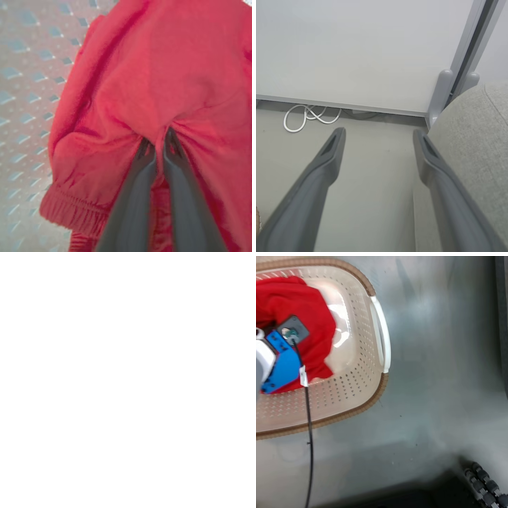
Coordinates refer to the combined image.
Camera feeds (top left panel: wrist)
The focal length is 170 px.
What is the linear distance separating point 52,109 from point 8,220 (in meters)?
0.080

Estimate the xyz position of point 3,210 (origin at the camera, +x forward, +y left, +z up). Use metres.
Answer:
(0.128, 0.079, -0.055)

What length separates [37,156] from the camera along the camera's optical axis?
5.59 inches

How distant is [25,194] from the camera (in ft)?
0.466

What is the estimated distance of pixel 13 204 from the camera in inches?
5.31

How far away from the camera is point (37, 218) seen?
147 millimetres

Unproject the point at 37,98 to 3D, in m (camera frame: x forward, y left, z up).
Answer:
(0.120, 0.055, 0.018)

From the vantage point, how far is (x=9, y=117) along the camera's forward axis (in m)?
0.111

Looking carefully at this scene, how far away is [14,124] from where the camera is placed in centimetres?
11.6

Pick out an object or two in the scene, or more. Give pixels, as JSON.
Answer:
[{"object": "elastic cuff", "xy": [73, 214]}, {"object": "clothing", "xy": [192, 69]}]

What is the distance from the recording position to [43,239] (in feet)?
0.468

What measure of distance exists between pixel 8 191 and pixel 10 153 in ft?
0.091

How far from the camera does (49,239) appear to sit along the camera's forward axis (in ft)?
0.476

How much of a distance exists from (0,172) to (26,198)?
34 millimetres
